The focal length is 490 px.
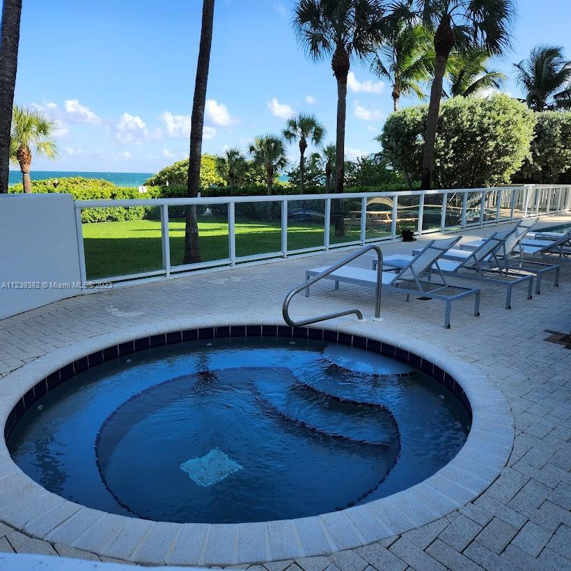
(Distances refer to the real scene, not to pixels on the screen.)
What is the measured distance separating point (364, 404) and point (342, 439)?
0.64 m

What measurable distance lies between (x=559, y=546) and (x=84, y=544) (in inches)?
89.1

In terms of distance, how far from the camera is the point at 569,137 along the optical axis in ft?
89.2

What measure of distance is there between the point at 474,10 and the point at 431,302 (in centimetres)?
1415

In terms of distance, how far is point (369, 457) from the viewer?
3.57 m

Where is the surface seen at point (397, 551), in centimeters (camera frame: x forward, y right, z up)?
(229, 52, -125)

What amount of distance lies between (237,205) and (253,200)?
439mm

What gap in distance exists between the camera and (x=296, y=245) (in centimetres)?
1052

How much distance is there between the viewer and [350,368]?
510cm

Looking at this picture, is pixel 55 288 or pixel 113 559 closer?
pixel 113 559

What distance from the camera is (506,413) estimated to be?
3.68 m

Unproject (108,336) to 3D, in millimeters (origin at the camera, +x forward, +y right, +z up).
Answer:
(5367, -1953, -564)

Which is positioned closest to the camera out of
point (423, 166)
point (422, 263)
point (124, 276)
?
point (422, 263)

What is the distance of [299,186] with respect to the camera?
40.1 m

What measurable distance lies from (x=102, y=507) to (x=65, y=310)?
400 cm

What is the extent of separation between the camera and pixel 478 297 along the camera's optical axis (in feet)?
20.5

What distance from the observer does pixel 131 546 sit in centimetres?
230

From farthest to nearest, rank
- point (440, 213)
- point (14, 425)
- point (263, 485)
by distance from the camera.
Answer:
point (440, 213) → point (14, 425) → point (263, 485)

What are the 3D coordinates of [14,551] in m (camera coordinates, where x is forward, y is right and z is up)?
(2.27, -1.26, -1.24)

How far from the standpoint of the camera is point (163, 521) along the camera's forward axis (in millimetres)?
2902

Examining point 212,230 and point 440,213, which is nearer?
point 212,230

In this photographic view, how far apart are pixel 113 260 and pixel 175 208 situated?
1323 millimetres

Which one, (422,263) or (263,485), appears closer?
(263,485)
